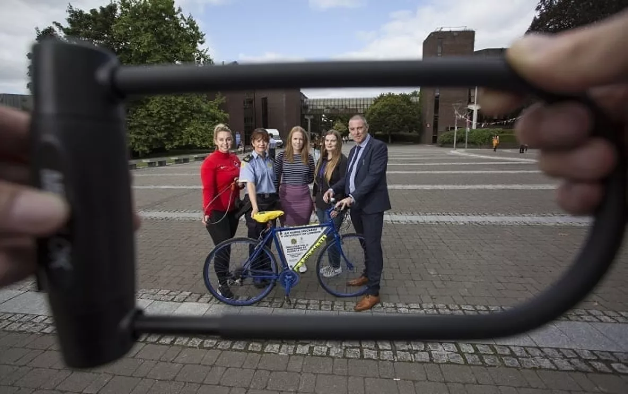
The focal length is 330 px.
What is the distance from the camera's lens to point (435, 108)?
156 feet

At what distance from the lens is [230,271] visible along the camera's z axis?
149 inches

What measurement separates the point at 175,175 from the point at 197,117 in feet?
40.0

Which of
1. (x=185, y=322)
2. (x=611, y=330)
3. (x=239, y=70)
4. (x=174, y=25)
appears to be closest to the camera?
(x=239, y=70)

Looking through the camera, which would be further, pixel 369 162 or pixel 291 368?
pixel 369 162

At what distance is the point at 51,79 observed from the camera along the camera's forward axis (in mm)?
489

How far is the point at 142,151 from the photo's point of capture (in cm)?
2370

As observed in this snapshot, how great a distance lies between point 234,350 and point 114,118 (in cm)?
254

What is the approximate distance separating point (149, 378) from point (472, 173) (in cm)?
1365

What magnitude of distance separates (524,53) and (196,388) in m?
2.63

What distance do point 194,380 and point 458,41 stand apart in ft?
173

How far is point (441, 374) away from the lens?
2.37 meters

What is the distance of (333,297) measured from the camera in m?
3.64

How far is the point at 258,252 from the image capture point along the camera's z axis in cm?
361

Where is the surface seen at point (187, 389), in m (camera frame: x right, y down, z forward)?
(-0.88, 1.33, 2.29)

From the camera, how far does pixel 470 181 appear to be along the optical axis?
11375 mm

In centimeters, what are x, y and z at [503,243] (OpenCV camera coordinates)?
(295, 73, 516)

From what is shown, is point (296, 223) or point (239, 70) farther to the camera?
point (296, 223)

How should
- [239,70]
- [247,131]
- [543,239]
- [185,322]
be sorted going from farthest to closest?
1. [247,131]
2. [543,239]
3. [185,322]
4. [239,70]

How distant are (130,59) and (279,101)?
82.4 ft

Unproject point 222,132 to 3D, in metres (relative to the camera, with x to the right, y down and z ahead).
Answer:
(-1.02, -0.72, 3.69)

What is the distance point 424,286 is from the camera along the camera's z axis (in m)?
3.81

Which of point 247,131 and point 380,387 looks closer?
point 380,387
